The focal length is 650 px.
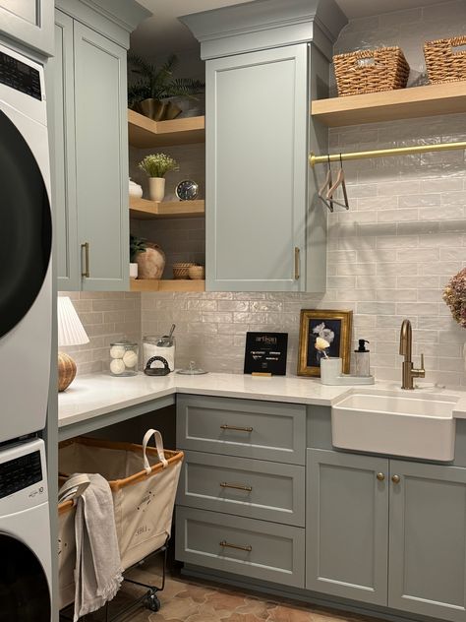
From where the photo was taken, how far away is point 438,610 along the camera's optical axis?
2521 millimetres

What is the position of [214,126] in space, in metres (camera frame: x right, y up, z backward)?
(-0.09, 0.91, -3.20)

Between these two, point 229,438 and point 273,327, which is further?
point 273,327

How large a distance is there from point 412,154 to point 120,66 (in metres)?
1.39

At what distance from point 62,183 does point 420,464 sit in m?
1.81

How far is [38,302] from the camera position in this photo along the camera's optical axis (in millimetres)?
1566

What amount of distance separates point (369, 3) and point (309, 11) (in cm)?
34

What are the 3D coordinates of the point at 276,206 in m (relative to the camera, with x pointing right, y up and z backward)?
(0.21, 0.50, -3.07)

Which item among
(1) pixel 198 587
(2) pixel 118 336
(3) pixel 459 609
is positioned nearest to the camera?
(3) pixel 459 609

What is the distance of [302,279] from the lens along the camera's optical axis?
3041 millimetres

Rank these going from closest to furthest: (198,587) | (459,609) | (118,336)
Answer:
(459,609) → (198,587) → (118,336)

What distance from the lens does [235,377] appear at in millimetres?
3332

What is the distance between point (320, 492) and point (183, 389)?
76cm

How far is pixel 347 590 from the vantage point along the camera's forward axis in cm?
267

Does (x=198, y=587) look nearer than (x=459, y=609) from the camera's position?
No

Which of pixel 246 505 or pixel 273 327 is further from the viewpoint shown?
pixel 273 327

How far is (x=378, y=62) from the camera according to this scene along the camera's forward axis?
9.50ft

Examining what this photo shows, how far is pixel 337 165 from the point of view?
3.25m

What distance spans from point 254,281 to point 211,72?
1.06 metres

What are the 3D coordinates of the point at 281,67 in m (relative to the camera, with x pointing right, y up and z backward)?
(0.23, 1.14, -3.03)

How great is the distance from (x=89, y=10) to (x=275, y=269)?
1390 millimetres

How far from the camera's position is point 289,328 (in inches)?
134

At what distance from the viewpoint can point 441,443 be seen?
247 cm
